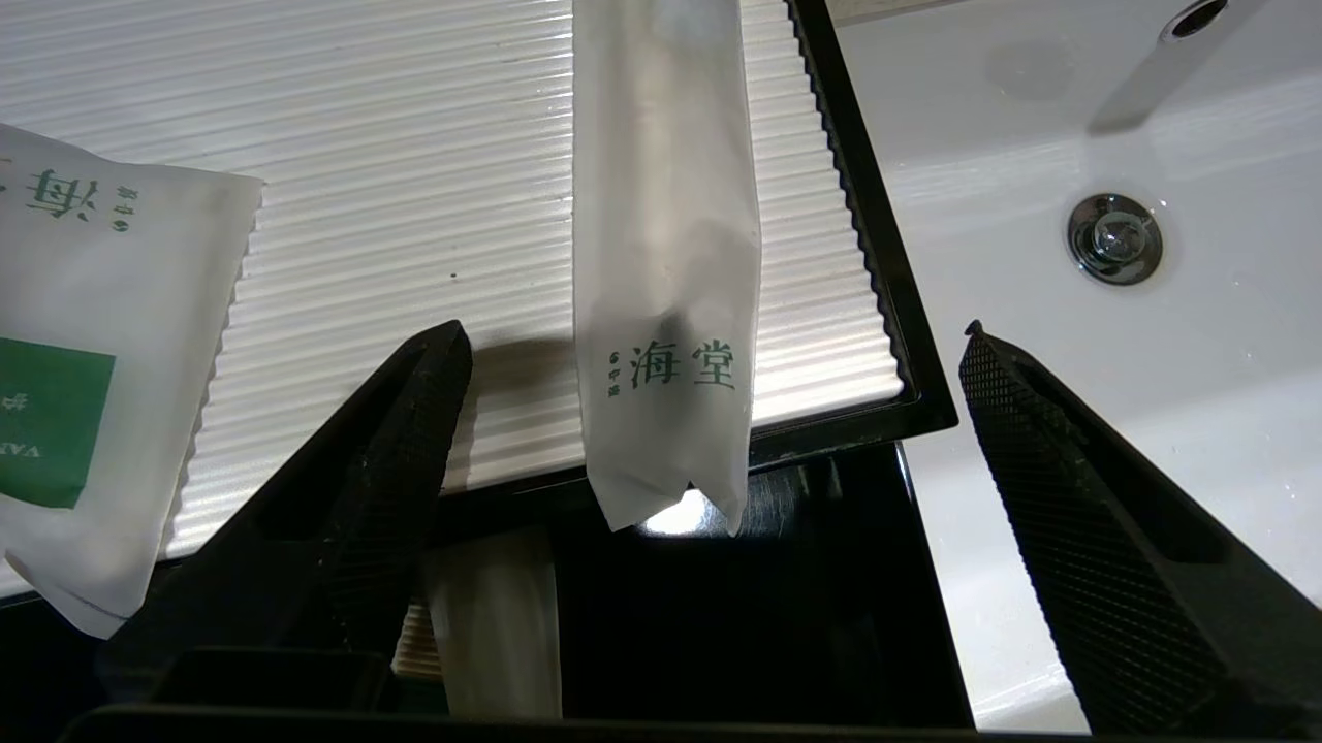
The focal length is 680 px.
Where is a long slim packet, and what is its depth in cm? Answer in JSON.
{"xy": [666, 259], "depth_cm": 13.2}
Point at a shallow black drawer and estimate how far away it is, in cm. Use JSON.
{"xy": [744, 619], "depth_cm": 18.0}
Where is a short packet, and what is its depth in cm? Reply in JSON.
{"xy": [94, 392], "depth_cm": 11.2}
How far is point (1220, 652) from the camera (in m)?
0.07
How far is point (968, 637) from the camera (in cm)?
30.5
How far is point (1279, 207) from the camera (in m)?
0.37
